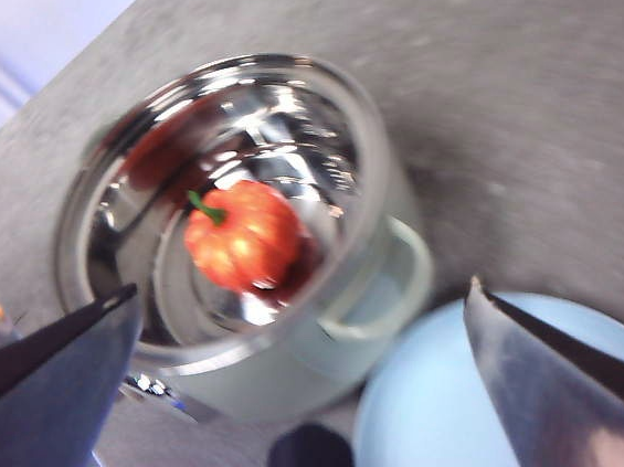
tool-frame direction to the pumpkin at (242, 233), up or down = down
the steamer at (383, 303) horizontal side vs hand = right
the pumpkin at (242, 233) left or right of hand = left
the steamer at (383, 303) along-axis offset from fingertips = 12.6 cm
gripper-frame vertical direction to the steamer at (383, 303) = down
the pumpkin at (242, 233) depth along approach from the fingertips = 18.7 cm
